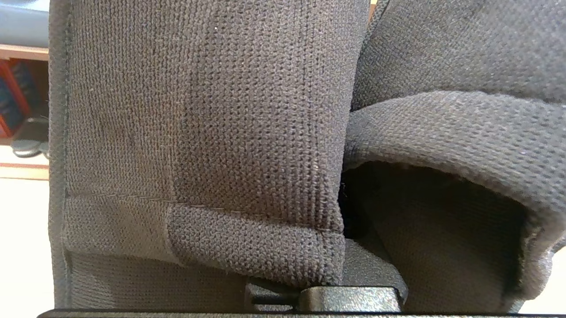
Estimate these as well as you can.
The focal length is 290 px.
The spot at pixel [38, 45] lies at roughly 63.5 centimetres from the camera.
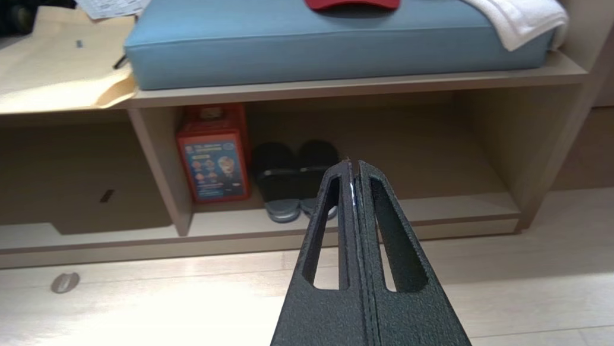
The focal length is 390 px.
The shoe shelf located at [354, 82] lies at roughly 66.6 centimetres from the camera.
